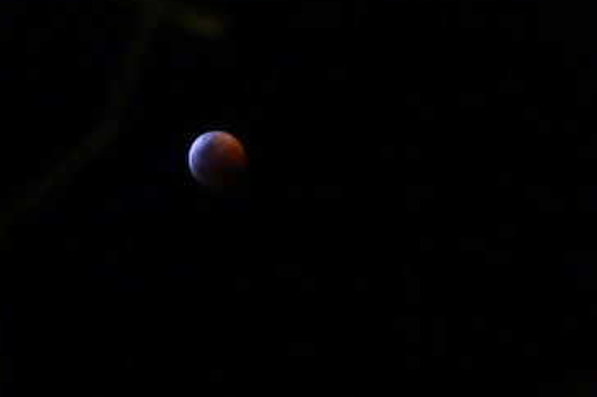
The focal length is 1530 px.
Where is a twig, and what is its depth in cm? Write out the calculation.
Location: (102, 127)
Edge pixels: (0, 233), (164, 7)
Apparent size = √((164 - 0)² + (233 - 7)²) = 279 px
Actual size ≈ 20.4 cm
Distance = focal length · actual size / apparent size = 1530 · 20.4 / 279 = 111.9 cm
